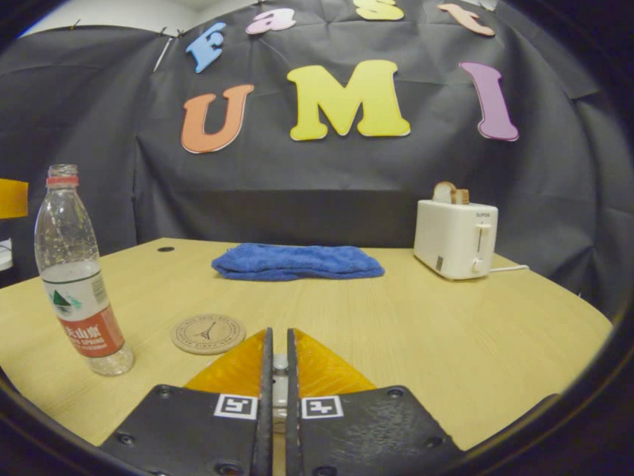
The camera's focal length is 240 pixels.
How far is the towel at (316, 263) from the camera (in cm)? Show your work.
Physical span ≈ 34.8 cm
Edges: (213, 260), (379, 265)
Apparent span = √((379 - 213)² + (265 - 260)²) = 166 px
Depth = focal length · physical span / apparent span = 240 · 34.8 / 166 = 50.3 cm
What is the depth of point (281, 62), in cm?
66.6
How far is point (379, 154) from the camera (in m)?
0.594
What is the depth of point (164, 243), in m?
0.759
